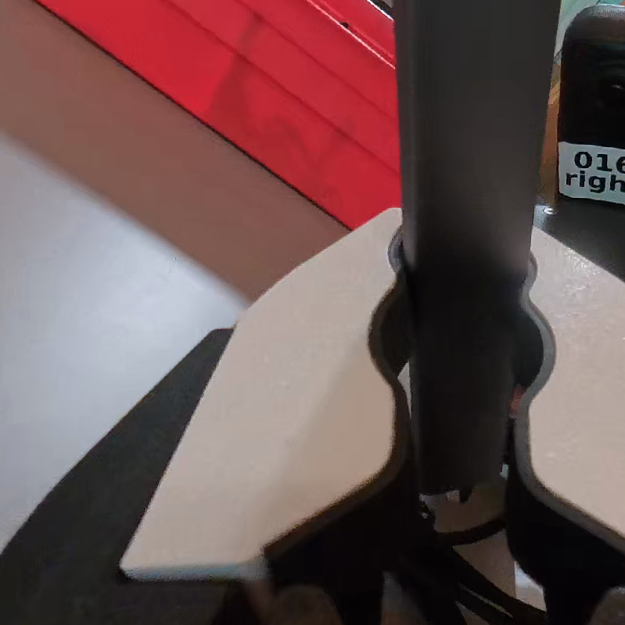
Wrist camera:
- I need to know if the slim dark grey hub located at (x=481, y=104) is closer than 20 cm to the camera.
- yes
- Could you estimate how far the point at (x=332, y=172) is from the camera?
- Looks like 39.9 cm.
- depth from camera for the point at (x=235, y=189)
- Approximately 37.4 cm.
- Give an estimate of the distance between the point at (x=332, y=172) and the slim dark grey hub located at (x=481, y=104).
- That's roughly 32.4 cm.
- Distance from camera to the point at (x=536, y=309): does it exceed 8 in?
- no
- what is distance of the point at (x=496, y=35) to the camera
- It's 7.3 cm away.
